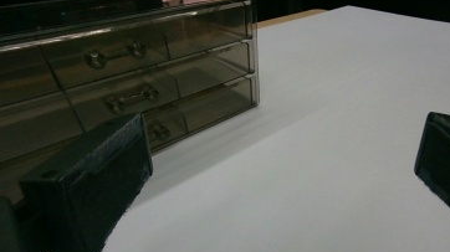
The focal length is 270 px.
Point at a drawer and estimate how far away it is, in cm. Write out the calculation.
Pixel: (27, 82)
Edges: (17, 49), (29, 97)
Size in the image = √((29 − 17)² + (97 − 49)²) = 49 px
True size ≈ 2.7 cm
Depth = focal length × true size / size in the image = 270 × 2.7 / 49 = 14.9 cm
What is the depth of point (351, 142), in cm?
23.2
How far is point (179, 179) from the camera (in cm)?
20.1
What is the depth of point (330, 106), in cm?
28.0
